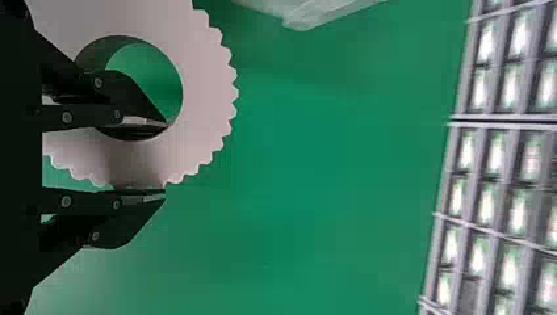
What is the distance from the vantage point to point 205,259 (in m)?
0.311

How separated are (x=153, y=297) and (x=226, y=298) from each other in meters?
0.081

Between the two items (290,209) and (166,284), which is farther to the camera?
(290,209)

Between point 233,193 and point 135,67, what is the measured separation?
0.158 meters

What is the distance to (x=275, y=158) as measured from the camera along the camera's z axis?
0.335 metres

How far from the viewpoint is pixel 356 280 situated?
1.402 feet

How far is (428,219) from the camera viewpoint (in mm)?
494

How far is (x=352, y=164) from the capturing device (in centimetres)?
39.3

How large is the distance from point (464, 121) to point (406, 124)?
119 millimetres

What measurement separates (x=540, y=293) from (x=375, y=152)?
28.3cm

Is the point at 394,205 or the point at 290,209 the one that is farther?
the point at 394,205

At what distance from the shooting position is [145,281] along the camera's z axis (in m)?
0.285

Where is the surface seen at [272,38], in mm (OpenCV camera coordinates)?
(-8, -135, 315)

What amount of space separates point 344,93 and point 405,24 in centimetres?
15.0

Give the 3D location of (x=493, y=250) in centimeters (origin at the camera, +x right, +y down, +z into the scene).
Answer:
(32.1, 13.5, 42.1)

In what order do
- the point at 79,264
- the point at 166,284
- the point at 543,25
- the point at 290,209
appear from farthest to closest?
the point at 543,25, the point at 290,209, the point at 166,284, the point at 79,264

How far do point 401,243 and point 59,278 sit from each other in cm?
45.5

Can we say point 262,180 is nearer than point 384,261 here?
Yes

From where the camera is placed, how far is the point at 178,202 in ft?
0.952

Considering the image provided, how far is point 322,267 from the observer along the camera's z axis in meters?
0.391

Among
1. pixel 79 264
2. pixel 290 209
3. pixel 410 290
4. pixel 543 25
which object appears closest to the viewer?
pixel 79 264

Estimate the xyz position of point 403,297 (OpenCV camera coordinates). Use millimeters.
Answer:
(217, 240, 492)

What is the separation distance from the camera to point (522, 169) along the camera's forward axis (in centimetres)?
39.4
